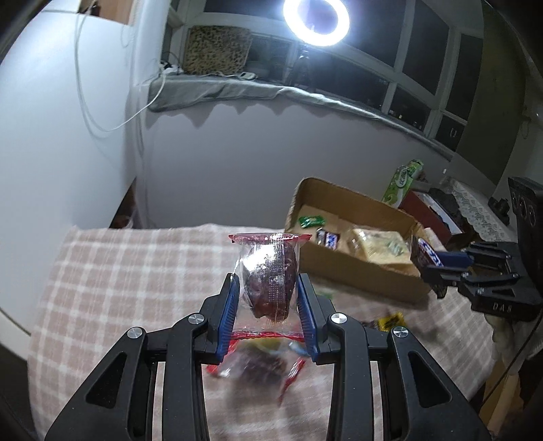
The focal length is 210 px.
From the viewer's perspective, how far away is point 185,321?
7.4cm

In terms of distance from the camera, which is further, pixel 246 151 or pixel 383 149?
pixel 383 149

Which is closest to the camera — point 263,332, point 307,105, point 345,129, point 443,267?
point 263,332

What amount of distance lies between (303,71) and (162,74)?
562 millimetres

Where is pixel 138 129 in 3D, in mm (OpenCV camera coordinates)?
(-407, -304, 515)

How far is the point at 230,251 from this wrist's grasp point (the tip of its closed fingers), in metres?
0.169

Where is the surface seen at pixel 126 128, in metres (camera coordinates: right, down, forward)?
(-0.421, -0.290, 0.466)

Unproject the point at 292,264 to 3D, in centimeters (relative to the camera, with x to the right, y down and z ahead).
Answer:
(1.4, 2.1, 11.3)

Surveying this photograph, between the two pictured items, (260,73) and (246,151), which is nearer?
(246,151)

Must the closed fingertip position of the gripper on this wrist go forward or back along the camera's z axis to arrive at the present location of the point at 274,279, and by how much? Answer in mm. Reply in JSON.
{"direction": "back", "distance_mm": 23}

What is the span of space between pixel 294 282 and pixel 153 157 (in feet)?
2.239

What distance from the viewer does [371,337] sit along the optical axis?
0.068 meters

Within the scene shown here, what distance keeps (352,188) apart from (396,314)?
2.348ft

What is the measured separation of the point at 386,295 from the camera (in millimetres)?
268

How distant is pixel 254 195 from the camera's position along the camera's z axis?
78.5cm

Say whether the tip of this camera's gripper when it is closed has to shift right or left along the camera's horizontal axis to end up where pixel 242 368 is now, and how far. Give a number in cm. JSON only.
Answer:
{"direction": "left", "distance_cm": 2.3}

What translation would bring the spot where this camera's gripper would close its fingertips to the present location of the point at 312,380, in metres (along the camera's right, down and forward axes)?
(0.048, 0.129, 0.043)

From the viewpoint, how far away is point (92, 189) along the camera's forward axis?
1.103 feet

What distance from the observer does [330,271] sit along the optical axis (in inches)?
10.58

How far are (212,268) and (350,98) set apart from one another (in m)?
1.593

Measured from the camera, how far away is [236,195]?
771 mm

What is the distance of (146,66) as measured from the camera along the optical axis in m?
0.460

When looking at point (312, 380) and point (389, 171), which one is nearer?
point (312, 380)

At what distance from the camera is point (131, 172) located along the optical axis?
568 mm

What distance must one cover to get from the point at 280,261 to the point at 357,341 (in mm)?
61

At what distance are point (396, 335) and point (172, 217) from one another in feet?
2.735

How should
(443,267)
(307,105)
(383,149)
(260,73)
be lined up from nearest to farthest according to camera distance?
(443,267), (307,105), (383,149), (260,73)
